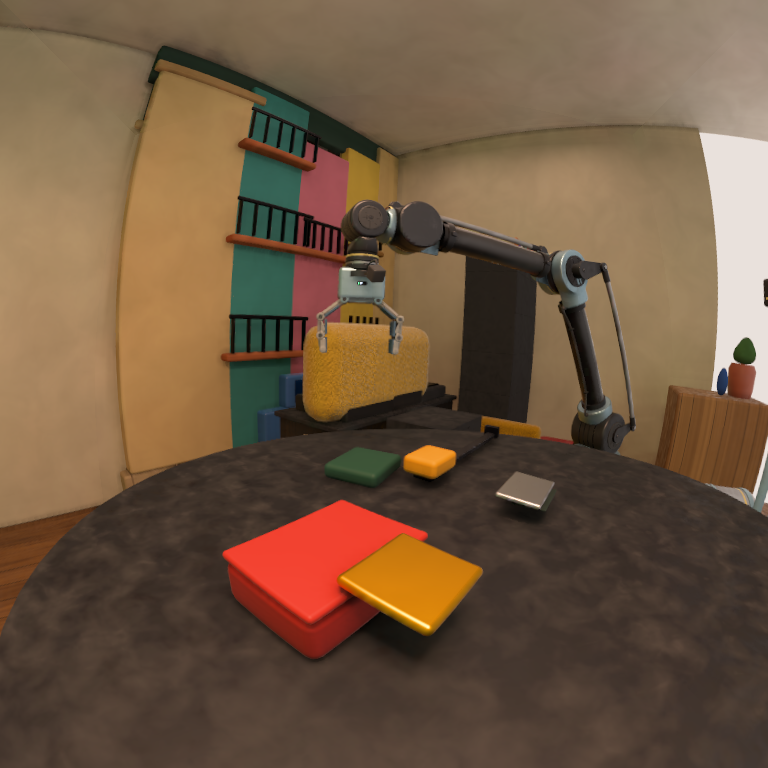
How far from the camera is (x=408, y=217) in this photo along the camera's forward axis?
63.9 centimetres

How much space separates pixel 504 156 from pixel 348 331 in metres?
2.454

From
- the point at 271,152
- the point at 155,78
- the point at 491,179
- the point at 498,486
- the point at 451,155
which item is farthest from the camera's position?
the point at 451,155

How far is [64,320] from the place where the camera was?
147.8 centimetres

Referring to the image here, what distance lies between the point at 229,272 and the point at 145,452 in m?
1.245

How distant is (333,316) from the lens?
3006 mm

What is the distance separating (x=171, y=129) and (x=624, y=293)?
3341 millimetres

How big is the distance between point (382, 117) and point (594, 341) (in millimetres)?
2603

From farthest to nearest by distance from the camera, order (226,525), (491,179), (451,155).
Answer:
(451,155)
(491,179)
(226,525)

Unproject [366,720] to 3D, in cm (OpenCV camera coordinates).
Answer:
(-1.3, 25.3, 19.5)

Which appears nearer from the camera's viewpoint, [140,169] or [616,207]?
[140,169]

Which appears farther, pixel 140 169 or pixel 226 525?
pixel 140 169

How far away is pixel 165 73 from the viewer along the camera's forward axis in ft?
4.648

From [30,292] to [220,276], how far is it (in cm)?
121.3

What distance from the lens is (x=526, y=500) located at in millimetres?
499

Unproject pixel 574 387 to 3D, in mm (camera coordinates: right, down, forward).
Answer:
(1527, 28, 2683)

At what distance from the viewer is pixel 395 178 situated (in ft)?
11.216

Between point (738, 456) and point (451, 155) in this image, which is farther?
point (451, 155)

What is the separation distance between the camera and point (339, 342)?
1609 millimetres

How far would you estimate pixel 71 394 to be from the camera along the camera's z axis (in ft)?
5.121

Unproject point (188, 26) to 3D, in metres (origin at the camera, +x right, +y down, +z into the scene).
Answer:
(-1.188, -2.172, 1.240)

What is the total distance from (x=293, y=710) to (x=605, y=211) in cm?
325.4

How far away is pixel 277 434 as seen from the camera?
8.375ft
